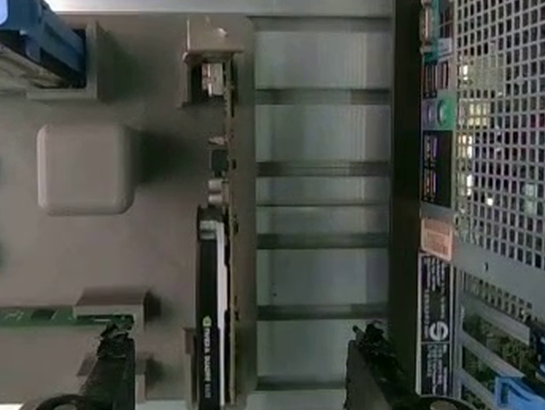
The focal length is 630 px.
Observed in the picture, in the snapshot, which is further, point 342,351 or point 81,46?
point 342,351

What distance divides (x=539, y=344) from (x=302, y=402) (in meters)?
0.165

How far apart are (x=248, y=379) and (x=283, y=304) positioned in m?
0.045

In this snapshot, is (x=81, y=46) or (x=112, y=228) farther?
(x=112, y=228)

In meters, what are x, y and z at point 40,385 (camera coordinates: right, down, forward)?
(-0.125, 0.097, 0.331)

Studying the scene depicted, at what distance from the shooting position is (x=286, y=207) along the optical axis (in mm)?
348

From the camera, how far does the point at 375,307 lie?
35.9 centimetres

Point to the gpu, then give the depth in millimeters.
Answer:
[212,301], 265 millimeters

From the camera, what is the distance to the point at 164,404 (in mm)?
352

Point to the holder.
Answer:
(88, 250)

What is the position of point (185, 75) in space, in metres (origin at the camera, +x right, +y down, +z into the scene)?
(-0.041, -0.061, 0.290)

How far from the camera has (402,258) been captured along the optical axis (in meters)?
0.342

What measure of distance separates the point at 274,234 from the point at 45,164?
17.8 cm

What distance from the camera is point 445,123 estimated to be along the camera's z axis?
305mm

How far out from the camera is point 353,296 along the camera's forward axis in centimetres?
35.7

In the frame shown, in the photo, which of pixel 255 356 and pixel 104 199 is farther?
pixel 255 356

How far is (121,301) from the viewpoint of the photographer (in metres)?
0.320

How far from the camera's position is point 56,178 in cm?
18.8

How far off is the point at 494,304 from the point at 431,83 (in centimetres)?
11.6
